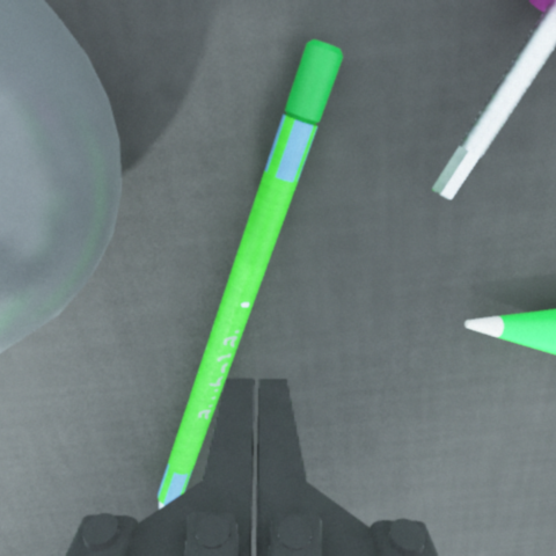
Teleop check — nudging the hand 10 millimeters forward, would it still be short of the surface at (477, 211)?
Yes.

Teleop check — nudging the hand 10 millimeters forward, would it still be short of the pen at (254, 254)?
Yes.

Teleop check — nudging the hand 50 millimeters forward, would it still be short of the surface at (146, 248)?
No.

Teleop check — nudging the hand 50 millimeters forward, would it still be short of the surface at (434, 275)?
No.

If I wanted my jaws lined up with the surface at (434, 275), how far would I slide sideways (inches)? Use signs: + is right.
+1.8

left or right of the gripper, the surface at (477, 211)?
right

